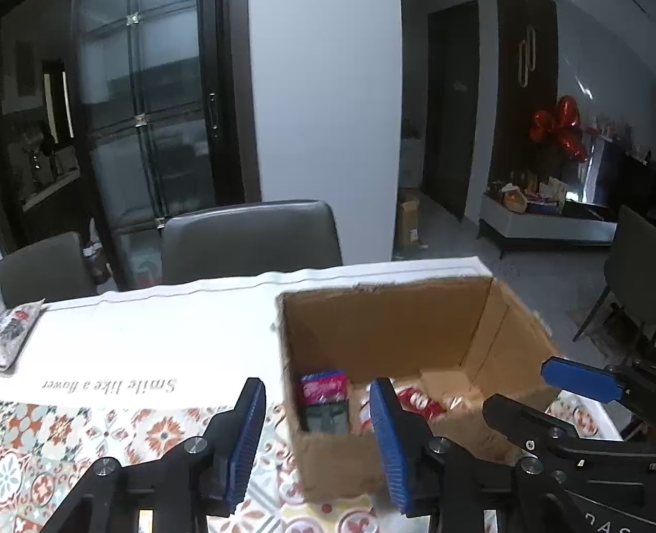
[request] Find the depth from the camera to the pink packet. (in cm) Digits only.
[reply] 31.9
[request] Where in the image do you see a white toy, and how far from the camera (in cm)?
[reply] White toy not found
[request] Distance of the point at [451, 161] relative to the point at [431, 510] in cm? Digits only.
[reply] 317.3
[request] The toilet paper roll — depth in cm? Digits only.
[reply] Not in view
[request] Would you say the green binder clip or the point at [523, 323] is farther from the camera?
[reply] Not visible
